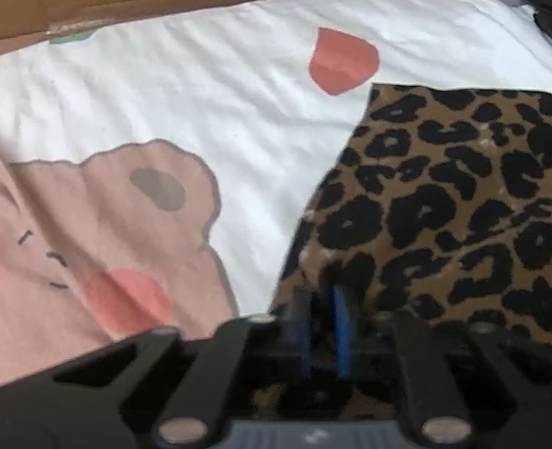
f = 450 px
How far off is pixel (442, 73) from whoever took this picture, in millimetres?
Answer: about 290 millimetres
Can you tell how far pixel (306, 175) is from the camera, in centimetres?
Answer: about 23.9 centimetres
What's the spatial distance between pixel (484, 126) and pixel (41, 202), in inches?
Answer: about 9.4 inches
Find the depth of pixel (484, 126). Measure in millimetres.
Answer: about 212 millimetres
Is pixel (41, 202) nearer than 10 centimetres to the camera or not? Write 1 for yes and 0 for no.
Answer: 0
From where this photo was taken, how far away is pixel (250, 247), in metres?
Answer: about 0.214 metres
